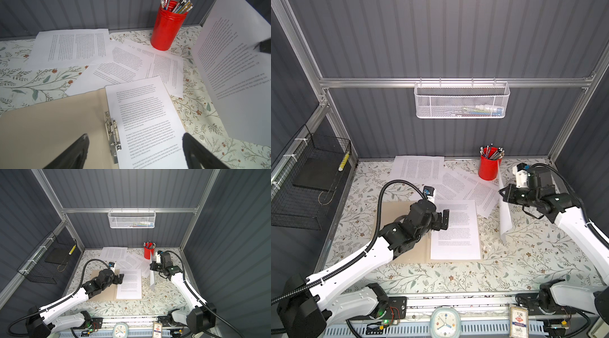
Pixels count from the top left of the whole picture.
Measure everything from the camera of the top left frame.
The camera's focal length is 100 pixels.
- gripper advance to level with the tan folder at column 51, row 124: 5 in
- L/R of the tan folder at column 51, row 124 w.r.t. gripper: left
